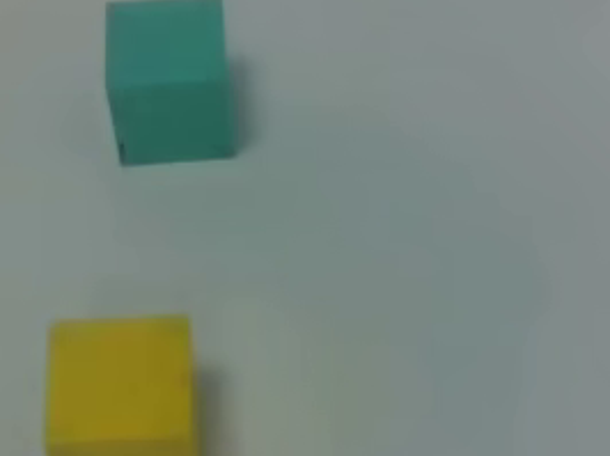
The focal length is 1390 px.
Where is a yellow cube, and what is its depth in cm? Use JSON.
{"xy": [118, 406], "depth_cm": 36.6}
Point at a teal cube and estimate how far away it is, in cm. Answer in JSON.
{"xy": [168, 90], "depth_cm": 43.5}
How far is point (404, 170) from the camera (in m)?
0.466
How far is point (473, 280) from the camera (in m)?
0.437
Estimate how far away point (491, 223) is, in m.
0.451
